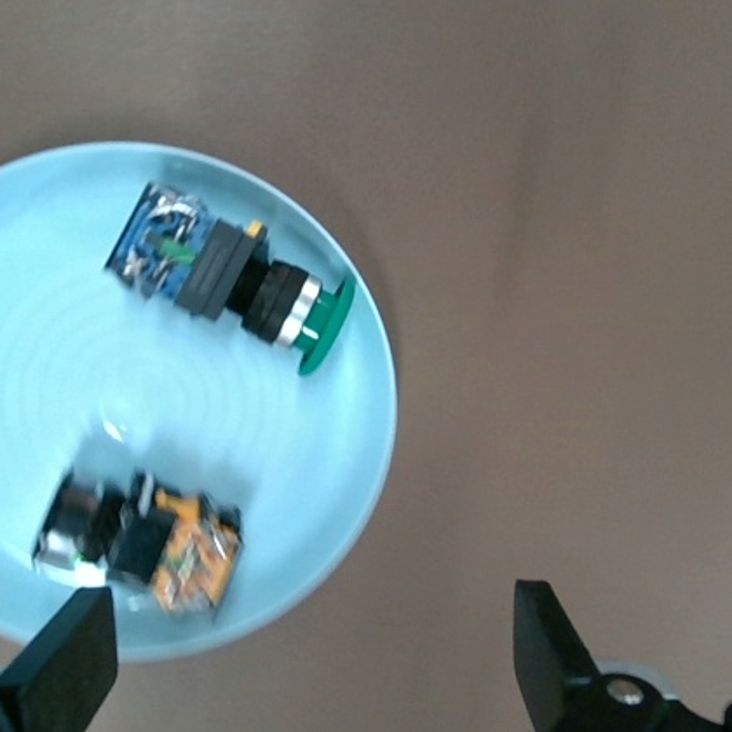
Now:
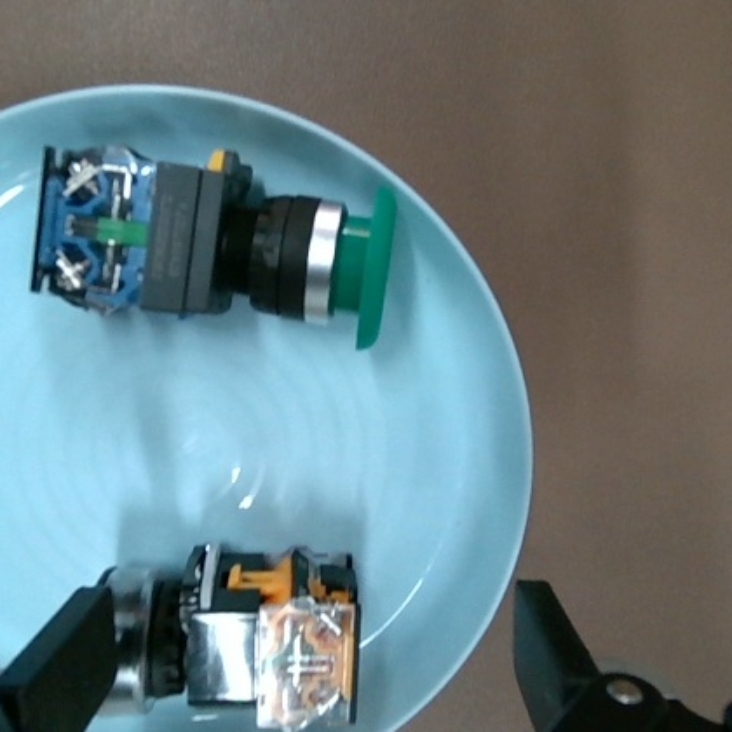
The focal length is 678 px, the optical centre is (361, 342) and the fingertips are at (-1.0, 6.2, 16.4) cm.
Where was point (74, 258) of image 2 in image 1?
[139, 257]
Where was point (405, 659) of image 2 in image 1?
[255, 588]
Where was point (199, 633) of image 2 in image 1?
[130, 528]
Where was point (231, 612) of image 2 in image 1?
[156, 522]
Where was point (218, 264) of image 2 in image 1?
[232, 293]
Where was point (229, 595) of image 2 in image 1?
[156, 510]
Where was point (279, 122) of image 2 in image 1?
[299, 217]
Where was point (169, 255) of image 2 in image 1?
[204, 278]
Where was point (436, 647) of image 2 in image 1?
[277, 586]
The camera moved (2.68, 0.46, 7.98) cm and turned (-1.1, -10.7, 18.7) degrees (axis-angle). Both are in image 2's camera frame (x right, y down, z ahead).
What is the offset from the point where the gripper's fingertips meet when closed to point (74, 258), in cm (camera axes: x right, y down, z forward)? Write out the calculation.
Match in image 1: (139, 257)
Lens distortion: small
Without the rotation = (139, 257) rotated by (1.1, 10.7, -18.7) degrees = (254, 301)
Shift in x = 254 - 74 = 180 px
Pixels from centre = 254 - 361 = -107 px
Depth = (focal length * move right - pixels from centre * move ahead) / shift = (678 * 2.68 - (-107) * 7.98) / 180 = (1817.04 - (-853.86)) / 180 = 2670.9 / 180 = 14.8 cm
Right of the camera = (x - centre x) * depth / focal length = (74 - 361) * 14.8 / 678 = -6.3 cm
Down from the camera = (y - centre y) * depth / focal length = (258 - 342) * 14.8 / 678 = -1.8 cm
From the fingertips = (right, down, depth) - fingertips = (-6.3, -1.8, 14.8) - (-1.0, 6.2, 16.4) = (-5.3, -8.0, -1.6) cm
Between the fingers? no
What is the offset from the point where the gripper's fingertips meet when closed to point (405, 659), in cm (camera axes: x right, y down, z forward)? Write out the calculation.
Match in image 1: (255, 588)
Lens distortion: small
Without the rotation = (255, 588) rotated by (1.1, 10.7, -18.7) degrees = (462, 574)
Shift in y = 574 - 659 = -85 px
Pixels from centre = 574 - 342 = 232 px
Depth = (focal length * move down - pixels from centre * move ahead) / shift = (678 * 0.46 - 232 * 7.98) / (-85) = (311.88 - 1851.36) / (-85) = -1539.48 / (-85) = 18.1 cm
Right of the camera = (x - centre x) * depth / focal length = (405 - 361) * 18.1 / 678 = 1.2 cm
Down from the camera = (y - centre y) * depth / focal length = (659 - 342) * 18.1 / 678 = 8.5 cm
From the fingertips = (right, down, depth) - fingertips = (1.2, 8.5, 18.1) - (-1.0, 6.2, 16.4) = (2.2, 2.3, 1.7) cm
Between the fingers? no
